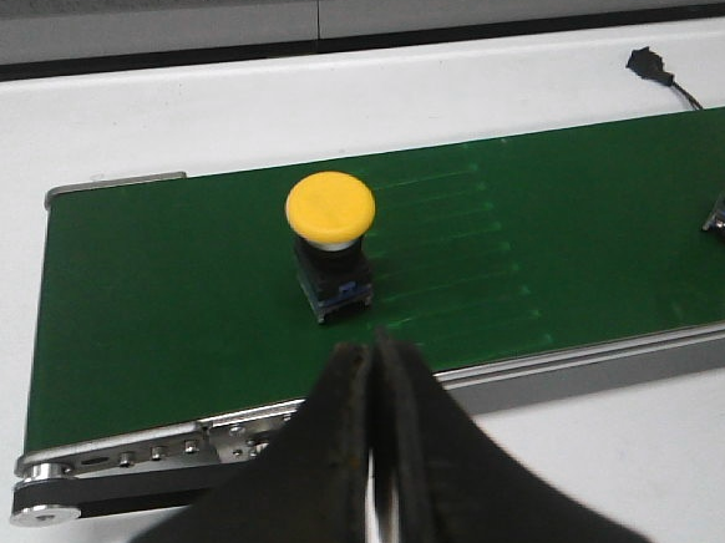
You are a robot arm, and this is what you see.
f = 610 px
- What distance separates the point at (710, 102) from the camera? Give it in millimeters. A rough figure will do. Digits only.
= 508
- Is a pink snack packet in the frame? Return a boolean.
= False
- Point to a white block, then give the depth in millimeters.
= Not in the image.
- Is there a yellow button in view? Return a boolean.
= True
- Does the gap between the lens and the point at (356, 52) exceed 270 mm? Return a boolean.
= True
